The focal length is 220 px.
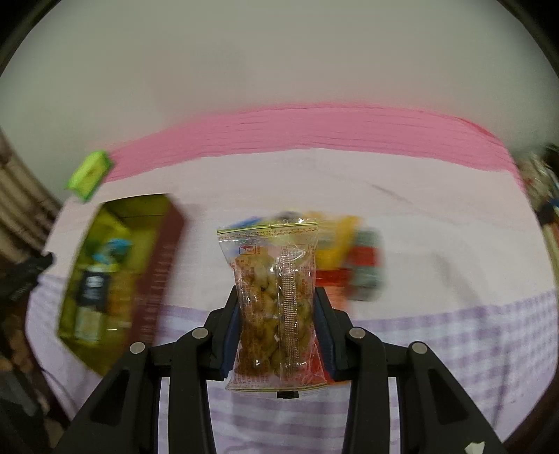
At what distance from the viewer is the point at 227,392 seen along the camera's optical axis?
0.540ft

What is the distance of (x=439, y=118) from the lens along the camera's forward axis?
1.013 ft

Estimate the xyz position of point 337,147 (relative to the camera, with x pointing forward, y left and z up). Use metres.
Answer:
(0.306, -0.091, 0.140)

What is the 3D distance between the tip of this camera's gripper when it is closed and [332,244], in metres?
0.081

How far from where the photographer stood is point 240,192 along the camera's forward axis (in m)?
0.286

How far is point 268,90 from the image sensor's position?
35.5cm

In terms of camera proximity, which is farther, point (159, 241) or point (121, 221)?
point (121, 221)

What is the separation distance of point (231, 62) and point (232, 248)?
39.2cm

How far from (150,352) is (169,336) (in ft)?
0.547

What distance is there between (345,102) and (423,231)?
305 mm

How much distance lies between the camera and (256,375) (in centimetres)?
9.0

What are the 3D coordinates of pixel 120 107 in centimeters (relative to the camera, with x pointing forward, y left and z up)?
(35.4, 39.2, 32.5)

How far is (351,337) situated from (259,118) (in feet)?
1.346

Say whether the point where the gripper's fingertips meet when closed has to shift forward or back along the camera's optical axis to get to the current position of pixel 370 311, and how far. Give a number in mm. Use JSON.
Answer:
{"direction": "forward", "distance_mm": 58}

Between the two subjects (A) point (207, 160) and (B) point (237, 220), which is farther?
(A) point (207, 160)

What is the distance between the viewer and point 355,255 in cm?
18.2

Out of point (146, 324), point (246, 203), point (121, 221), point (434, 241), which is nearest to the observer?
point (146, 324)

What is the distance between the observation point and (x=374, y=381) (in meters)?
0.051

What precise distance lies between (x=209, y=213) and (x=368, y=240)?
0.199 m

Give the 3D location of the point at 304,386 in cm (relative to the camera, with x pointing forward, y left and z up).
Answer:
(8.7, -1.3, -7.2)

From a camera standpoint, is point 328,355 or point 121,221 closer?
point 328,355

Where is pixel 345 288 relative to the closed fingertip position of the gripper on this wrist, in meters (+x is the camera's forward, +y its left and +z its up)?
(0.061, -0.061, -0.011)

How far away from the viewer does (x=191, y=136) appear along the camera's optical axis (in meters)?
0.389

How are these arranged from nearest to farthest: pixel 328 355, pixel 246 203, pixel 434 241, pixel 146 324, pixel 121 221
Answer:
1. pixel 328 355
2. pixel 146 324
3. pixel 434 241
4. pixel 246 203
5. pixel 121 221

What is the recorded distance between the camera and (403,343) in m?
0.165

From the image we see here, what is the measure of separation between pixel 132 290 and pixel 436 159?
504mm

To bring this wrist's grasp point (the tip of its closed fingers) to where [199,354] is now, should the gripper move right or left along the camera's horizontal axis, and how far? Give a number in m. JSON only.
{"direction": "left", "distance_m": 0.030}
